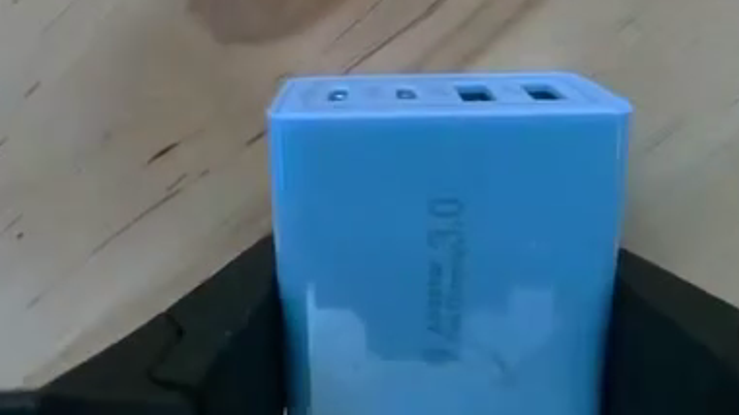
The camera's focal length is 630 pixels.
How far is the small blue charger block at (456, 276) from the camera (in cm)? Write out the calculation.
Physical size ≈ 4.4 cm
Opposite edges: (278, 280), (614, 274)
Size in the image = √((614 - 278)² + (280 - 274)²) = 336 px
Depth = focal length × physical size / size in the image = 630 × 4.4 / 336 = 8.2 cm
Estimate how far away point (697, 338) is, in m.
0.067
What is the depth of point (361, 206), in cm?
7.9
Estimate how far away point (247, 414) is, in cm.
7.3
